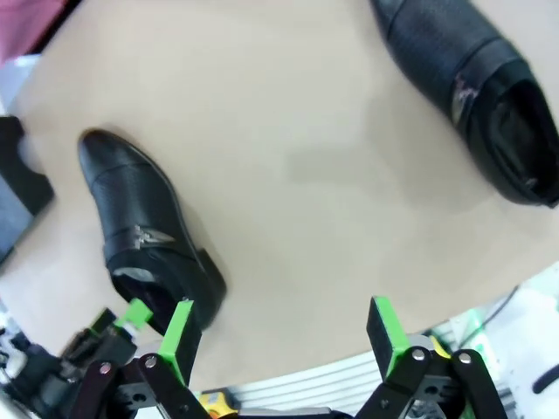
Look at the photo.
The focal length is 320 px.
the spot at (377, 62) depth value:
0.265 m
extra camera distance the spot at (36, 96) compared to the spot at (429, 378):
0.267 m
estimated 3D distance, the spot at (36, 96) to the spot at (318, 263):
0.469 m
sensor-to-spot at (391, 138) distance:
0.288 m
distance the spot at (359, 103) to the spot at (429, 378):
0.257 m
